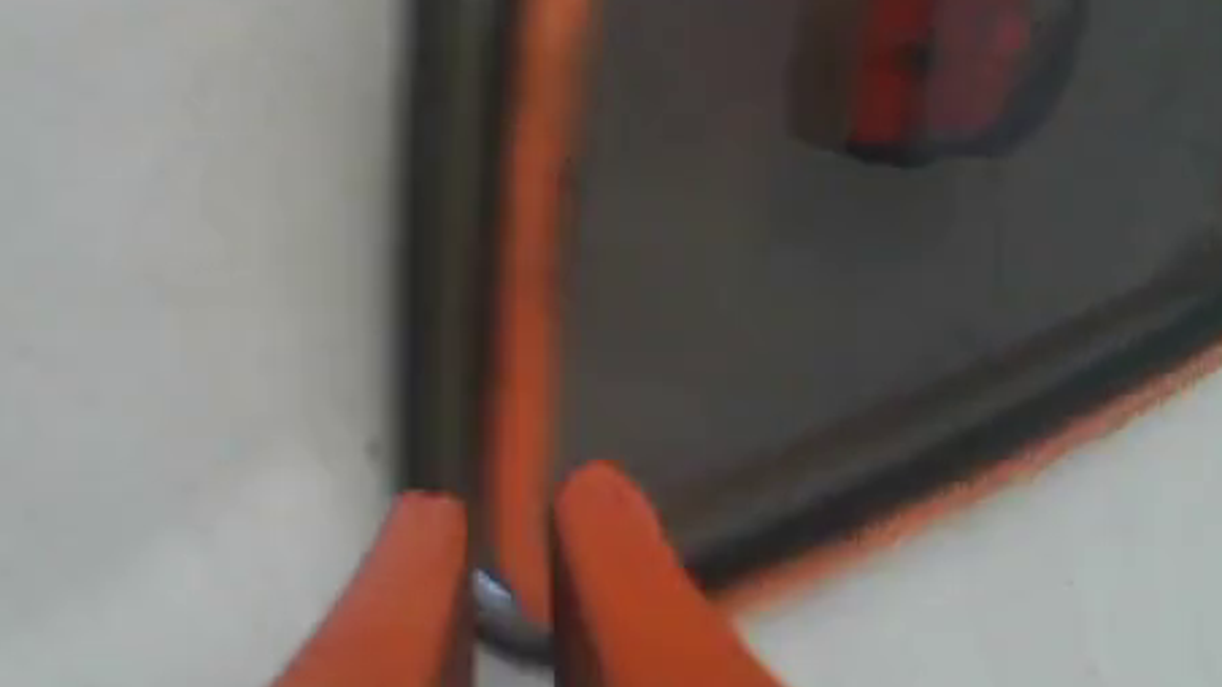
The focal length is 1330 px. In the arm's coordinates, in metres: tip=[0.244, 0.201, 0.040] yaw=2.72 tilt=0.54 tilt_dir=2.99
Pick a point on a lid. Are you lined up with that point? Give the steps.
Lid: at (863, 233)
Where the gripper would land: (284, 404)
Offset right in the picture ≈ 0.098 m
Offset up in the picture ≈ 0.014 m
Picture right, in the arm's axes = (cos(yaw), sin(yaw)) = (cos(2.72), sin(2.72)) = (-0.912, 0.409)
Picture up, in the arm's axes = (-sin(yaw), cos(yaw)) = (-0.409, -0.912)
Move = offset right * picture right + offset up * picture up = 0.098 * (-0.912, 0.409) + 0.014 * (-0.409, -0.912) = (-0.095, 0.027) m
Target = tip + move = (0.244, 0.201) + (-0.095, 0.027) = (0.149, 0.228) m
Length of the move = sqrt((-0.095)^2 + 0.027^2) = 0.099 m
Lined up (within 0.02 m)? 0.099 >= 0.02, so no
